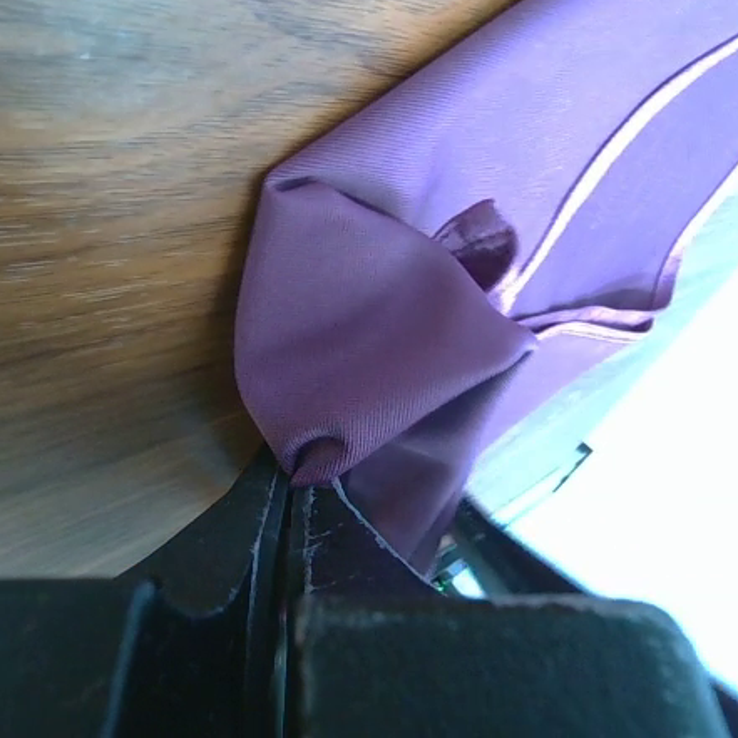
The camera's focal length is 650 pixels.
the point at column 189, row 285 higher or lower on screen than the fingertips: higher
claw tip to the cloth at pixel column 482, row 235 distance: 6.5 centimeters
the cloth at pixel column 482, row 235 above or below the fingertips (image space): above
